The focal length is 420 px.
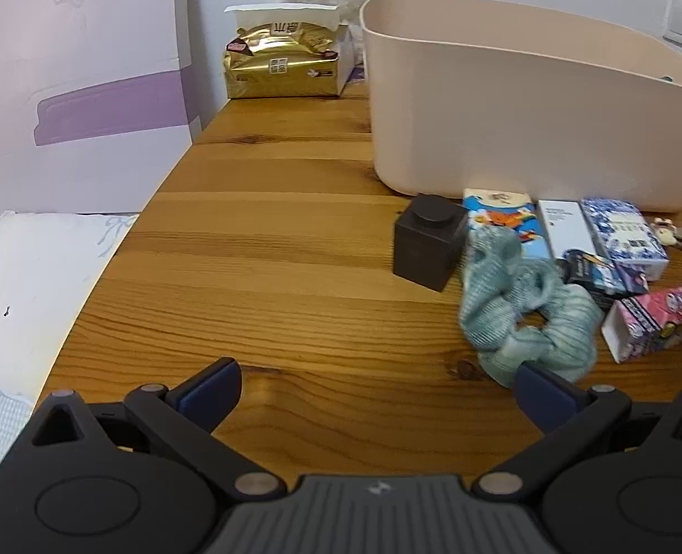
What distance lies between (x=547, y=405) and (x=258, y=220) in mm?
231

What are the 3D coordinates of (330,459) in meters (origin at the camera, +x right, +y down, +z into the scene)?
(-0.006, 0.081, 0.174)

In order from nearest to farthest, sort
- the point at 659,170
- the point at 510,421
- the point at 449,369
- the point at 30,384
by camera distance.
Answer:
the point at 510,421
the point at 449,369
the point at 659,170
the point at 30,384

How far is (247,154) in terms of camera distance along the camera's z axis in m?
0.357

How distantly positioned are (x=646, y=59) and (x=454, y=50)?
0.962 feet

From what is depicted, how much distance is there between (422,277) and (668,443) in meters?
0.181

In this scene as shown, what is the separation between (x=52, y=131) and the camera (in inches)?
24.84

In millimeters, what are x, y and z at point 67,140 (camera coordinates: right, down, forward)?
(-529, -251, 641)

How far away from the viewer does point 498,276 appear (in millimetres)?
173

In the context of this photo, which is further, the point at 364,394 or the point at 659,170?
the point at 659,170

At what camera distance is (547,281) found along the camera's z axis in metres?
0.198

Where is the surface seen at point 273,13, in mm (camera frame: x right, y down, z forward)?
(-82, -293, 396)

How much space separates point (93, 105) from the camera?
592 millimetres

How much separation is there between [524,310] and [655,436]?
0.146 meters

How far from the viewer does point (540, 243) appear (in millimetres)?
225

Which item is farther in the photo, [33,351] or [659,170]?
[33,351]

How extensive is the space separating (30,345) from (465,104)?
0.719 metres

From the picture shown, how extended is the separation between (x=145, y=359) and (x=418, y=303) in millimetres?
158

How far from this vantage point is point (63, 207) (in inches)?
29.32

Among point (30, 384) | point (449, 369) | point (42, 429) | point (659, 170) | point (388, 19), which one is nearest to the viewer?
point (42, 429)

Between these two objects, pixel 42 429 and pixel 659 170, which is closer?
pixel 42 429

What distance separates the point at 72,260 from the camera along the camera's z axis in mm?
662

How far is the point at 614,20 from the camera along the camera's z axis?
1.557 ft
